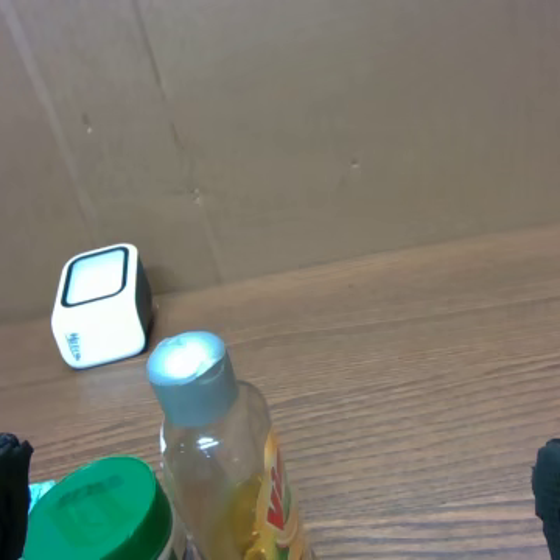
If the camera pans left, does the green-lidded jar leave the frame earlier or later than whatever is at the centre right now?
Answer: later
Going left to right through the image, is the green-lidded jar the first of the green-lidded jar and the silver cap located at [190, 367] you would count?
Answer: yes
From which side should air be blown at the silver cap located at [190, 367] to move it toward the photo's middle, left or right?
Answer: left
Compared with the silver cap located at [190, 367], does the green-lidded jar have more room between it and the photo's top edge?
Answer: yes
